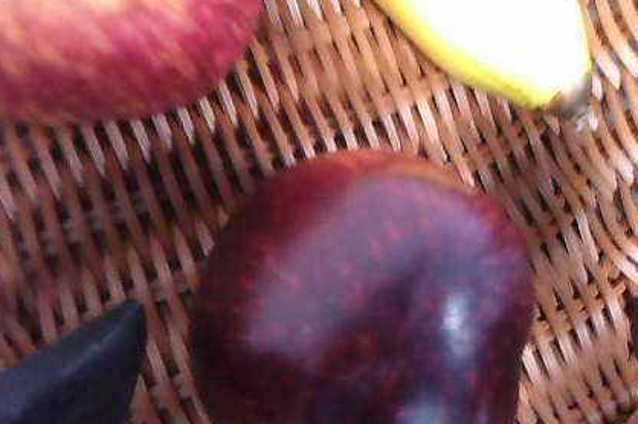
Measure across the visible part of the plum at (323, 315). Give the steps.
True size ≈ 5.7 cm
Edge pixels: (196, 290), (521, 355)
Size in pixels = √((521 − 196)² + (355 − 290)²) = 331 px
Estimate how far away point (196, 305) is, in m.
0.121
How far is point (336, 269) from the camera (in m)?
0.110
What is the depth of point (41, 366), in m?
0.097
